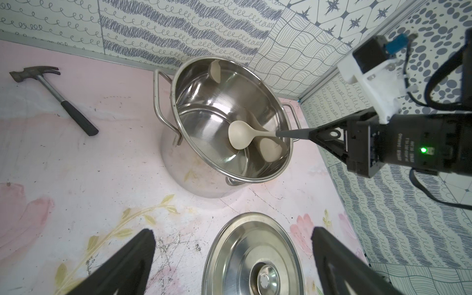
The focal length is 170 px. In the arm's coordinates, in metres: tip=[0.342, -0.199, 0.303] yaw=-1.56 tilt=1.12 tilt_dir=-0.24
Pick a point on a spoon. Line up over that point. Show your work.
Spoon: at (238, 135)
Where the gripper would land: (163, 253)
Gap right in the image ≈ 0.140 m
Gap up in the image ≈ 0.268 m
Image right, in the arm's axes = (cos(yaw), sin(yaw)) = (cos(-1.56), sin(-1.56)) = (0.011, -1.000)
Image up, in the arm's axes = (-sin(yaw), cos(yaw)) = (1.000, 0.011)
Move = gap right * image right + gap up * image up = 0.140 * (0.011, -1.000) + 0.268 * (1.000, 0.011) = (0.270, -0.137) m
Goal = tip + move = (0.342, -0.199) + (0.270, -0.137) = (0.612, -0.336) m
Distance to move = sqrt(0.270^2 + (-0.137)^2) = 0.303 m
Already lined up (within 0.02 m)? 0.303 >= 0.02, so no
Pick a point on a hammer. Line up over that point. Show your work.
Hammer: at (73, 115)
Where the gripper would land: (163, 253)
Gap right in the image ≈ -0.216 m
Gap up in the image ≈ 0.208 m
Image right, in the arm's axes = (cos(yaw), sin(yaw)) = (cos(-1.56), sin(-1.56)) = (0.011, -1.000)
Image up, in the arm's axes = (-sin(yaw), cos(yaw)) = (1.000, 0.011)
Move = gap right * image right + gap up * image up = -0.216 * (0.011, -1.000) + 0.208 * (1.000, 0.011) = (0.206, 0.218) m
Goal = tip + move = (0.342, -0.199) + (0.206, 0.218) = (0.548, 0.019) m
Distance to move = sqrt(0.206^2 + 0.218^2) = 0.300 m
Already lined up (within 0.02 m)? 0.300 >= 0.02, so no
